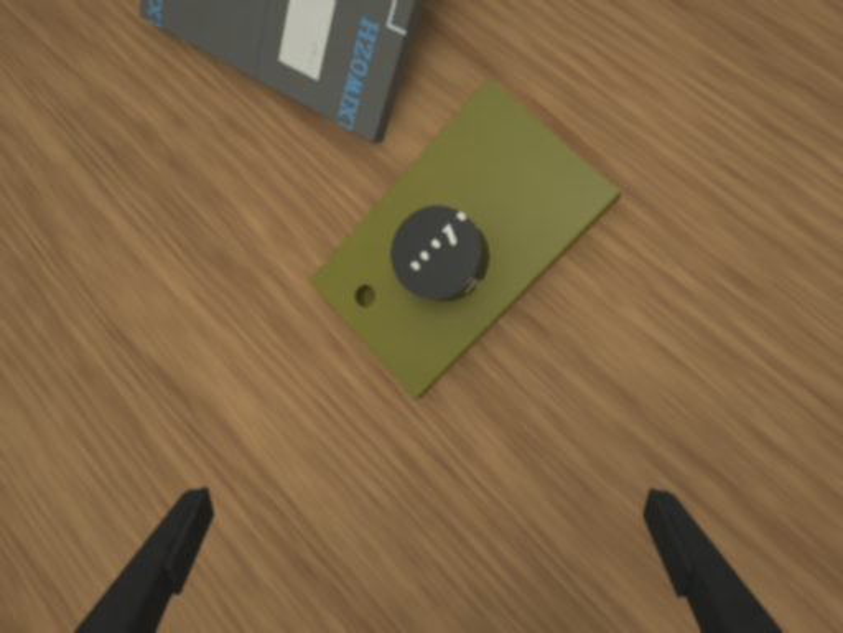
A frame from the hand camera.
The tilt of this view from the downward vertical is 19 degrees.
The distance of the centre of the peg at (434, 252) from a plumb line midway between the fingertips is 6.5 centimetres.
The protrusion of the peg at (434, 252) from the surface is 1.6 centimetres.
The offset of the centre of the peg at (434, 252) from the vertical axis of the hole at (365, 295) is 3.6 centimetres.
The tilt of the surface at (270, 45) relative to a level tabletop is 24 degrees.
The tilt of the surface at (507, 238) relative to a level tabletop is 0 degrees.
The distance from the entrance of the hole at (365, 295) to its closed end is 0.8 centimetres.
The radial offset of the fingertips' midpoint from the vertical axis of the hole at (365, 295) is 7.5 centimetres.
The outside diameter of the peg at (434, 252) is 3.3 centimetres.
